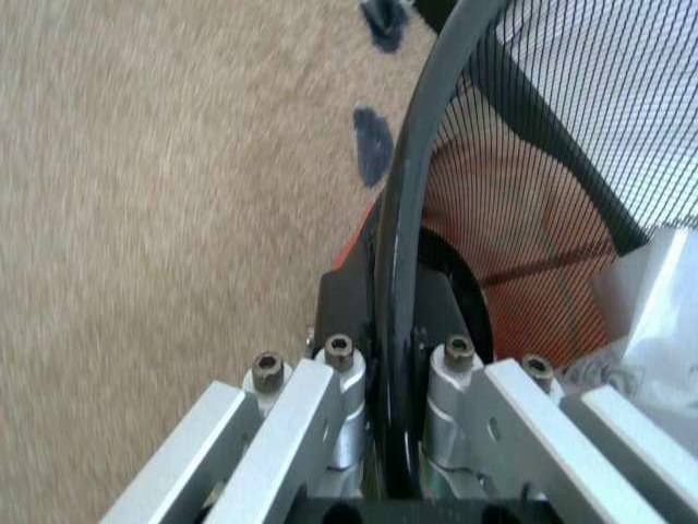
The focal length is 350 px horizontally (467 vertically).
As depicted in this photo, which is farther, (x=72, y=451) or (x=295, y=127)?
(x=295, y=127)

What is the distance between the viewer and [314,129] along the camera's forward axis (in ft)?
1.167

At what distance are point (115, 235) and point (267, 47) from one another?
18.7cm

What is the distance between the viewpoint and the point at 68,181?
0.903 ft

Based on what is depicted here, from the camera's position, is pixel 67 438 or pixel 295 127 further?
pixel 295 127

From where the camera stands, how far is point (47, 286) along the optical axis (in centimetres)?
26.7

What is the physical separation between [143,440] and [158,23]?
0.264 metres

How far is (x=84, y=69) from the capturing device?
282mm

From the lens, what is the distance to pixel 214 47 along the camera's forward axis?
0.322 metres

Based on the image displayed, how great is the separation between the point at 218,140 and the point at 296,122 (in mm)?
75

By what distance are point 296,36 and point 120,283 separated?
0.771 feet

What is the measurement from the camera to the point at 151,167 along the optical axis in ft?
0.979

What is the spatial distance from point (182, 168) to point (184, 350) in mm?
118

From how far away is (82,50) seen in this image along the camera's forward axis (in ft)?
0.924

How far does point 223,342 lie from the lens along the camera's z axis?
0.312 m

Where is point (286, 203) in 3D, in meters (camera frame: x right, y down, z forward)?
(-0.058, -0.044, 0.342)

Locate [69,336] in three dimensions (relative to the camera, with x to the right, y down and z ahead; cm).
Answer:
(-21.3, 4.1, 27.1)

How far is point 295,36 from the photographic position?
352 mm

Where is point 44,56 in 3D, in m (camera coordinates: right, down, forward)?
(-0.234, -0.121, 0.272)

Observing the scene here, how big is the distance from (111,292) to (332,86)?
0.246m
